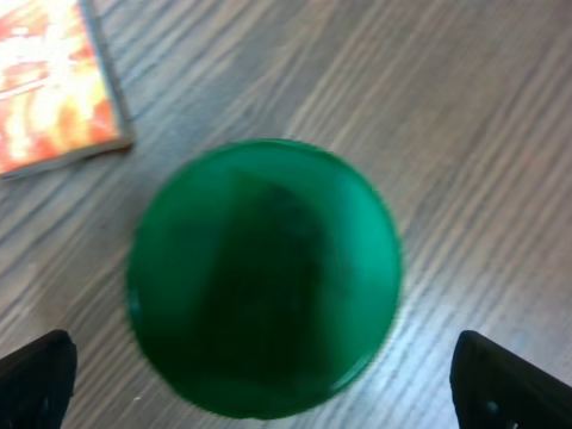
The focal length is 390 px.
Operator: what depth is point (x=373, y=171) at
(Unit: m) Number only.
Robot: 0.183
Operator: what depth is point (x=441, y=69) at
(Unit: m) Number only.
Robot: 0.187
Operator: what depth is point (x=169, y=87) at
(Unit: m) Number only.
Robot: 0.158
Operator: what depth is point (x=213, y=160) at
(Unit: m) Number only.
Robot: 0.084
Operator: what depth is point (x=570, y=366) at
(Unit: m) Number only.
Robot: 0.222
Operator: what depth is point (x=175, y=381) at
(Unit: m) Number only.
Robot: 0.087
